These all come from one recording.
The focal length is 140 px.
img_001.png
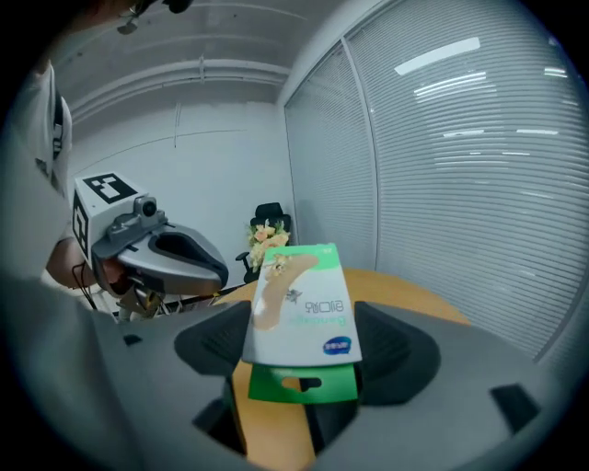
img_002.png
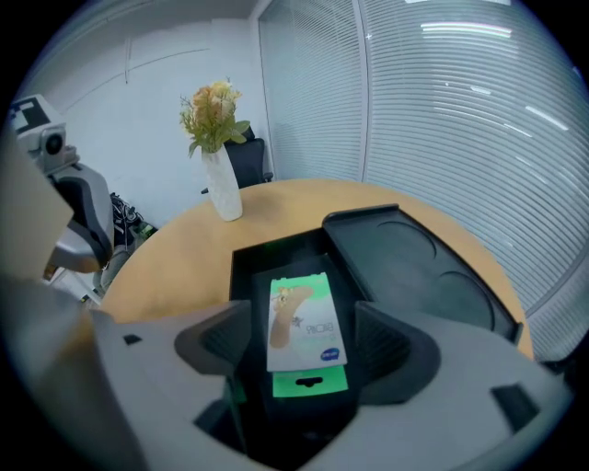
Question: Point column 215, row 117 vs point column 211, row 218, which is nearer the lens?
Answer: point column 215, row 117

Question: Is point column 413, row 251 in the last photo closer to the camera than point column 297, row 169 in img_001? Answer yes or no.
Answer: yes

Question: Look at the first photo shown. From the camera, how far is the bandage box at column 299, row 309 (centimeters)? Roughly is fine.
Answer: 8

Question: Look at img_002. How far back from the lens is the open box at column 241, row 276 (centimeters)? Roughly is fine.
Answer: 17

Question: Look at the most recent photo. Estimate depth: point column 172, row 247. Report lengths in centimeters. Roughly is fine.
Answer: 27

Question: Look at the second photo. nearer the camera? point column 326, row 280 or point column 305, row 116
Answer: point column 326, row 280

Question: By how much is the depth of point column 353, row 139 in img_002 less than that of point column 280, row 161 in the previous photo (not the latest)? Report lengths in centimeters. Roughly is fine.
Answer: 111

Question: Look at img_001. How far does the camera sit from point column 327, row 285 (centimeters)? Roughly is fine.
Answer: 10

